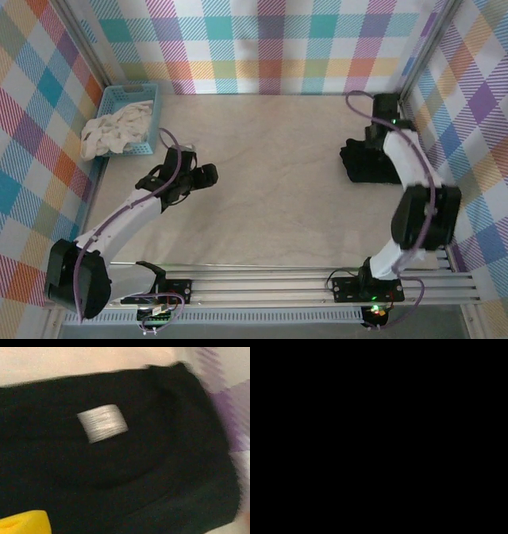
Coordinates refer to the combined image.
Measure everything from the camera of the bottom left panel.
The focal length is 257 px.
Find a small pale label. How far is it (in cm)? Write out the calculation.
Position in the image: (103, 424)
Opposite edges: (83, 428), (122, 416)
Size in pixels = sqrt((122 - 83)^2 + (428 - 416)^2) = 41 px
Real size: about 3.8 cm
Depth = focal length * real size / size in pixels = 257 * 3.8 / 41 = 23.8 cm
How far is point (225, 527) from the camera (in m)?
0.30
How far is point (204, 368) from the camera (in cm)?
37.3
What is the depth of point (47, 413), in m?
0.22
